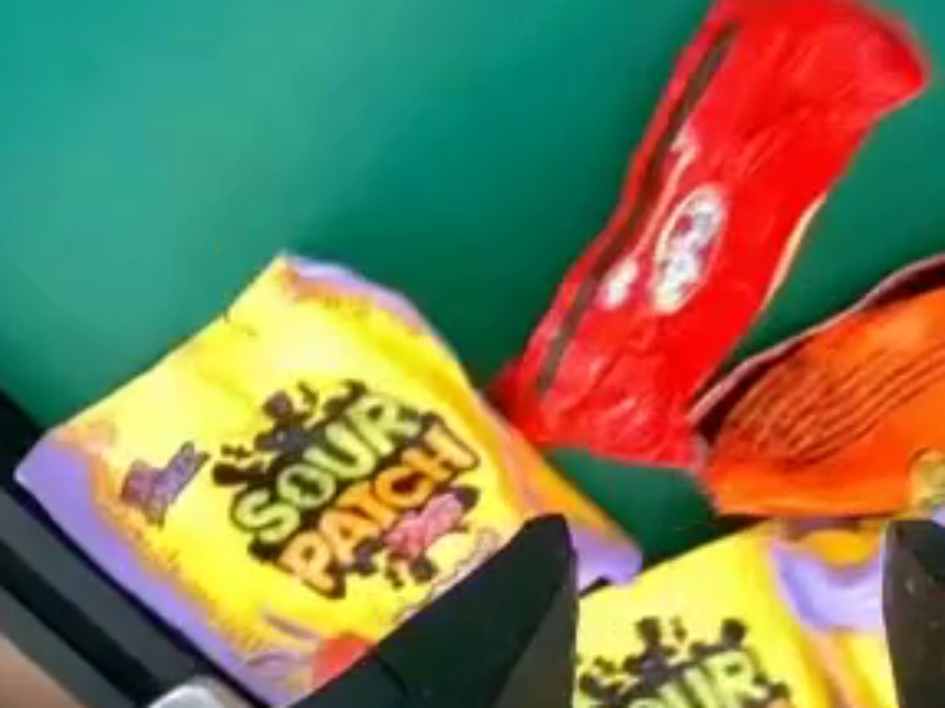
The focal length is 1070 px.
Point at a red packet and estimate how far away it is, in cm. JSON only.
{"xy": [798, 64], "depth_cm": 15.6}
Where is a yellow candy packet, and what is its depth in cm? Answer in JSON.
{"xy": [294, 479], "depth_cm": 17.1}
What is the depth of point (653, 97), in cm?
17.2
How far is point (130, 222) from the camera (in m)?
0.170
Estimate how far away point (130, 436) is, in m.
0.167
